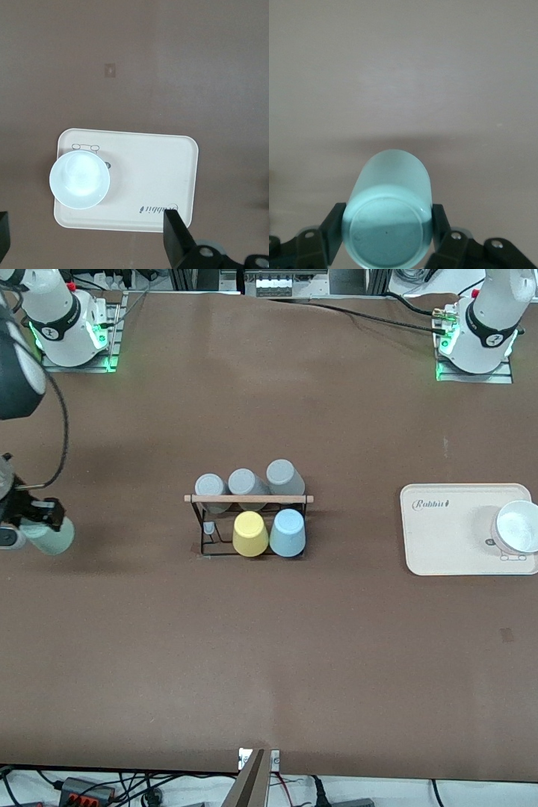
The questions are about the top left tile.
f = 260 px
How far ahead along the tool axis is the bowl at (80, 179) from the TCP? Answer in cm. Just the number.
38.1

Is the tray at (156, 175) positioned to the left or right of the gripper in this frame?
right

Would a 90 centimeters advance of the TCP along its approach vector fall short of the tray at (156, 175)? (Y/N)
N

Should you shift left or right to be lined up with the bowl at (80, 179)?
left

